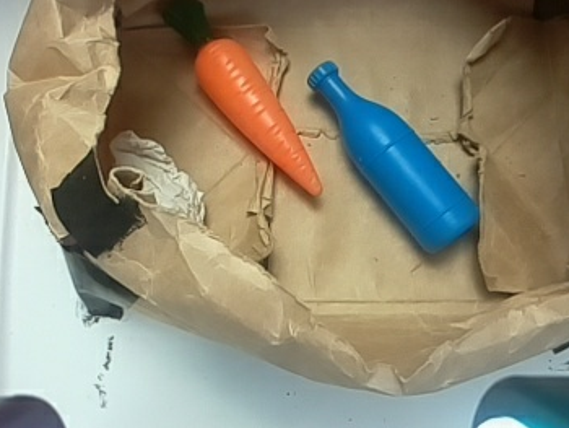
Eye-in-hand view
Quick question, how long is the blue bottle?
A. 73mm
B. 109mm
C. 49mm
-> B
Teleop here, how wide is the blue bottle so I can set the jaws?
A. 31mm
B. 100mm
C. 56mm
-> A
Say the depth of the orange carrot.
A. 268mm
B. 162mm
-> A
